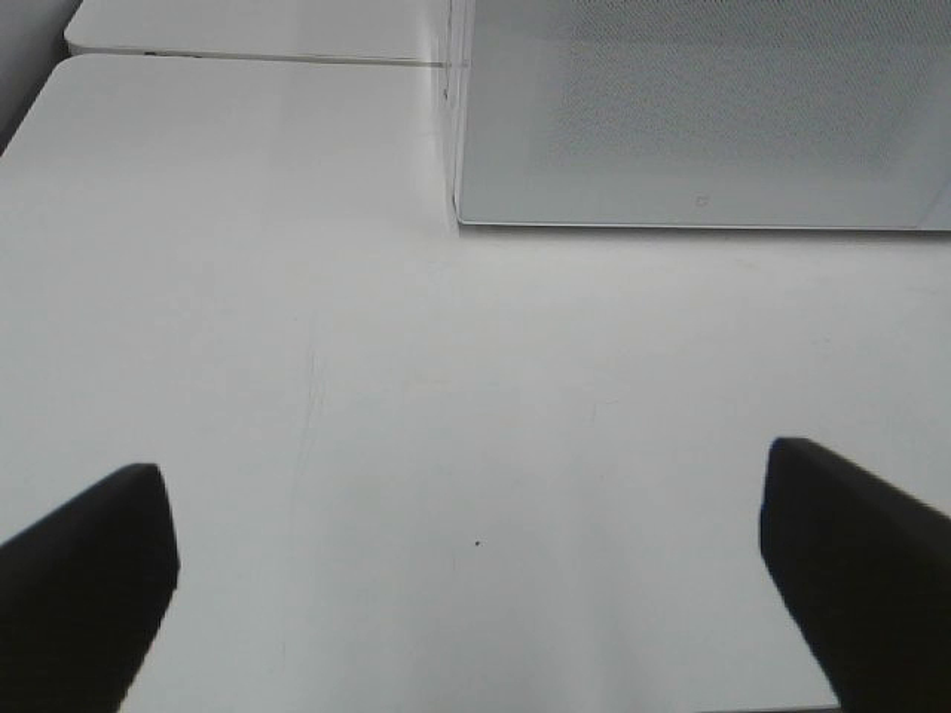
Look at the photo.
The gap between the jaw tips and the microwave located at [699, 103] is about 38 cm.
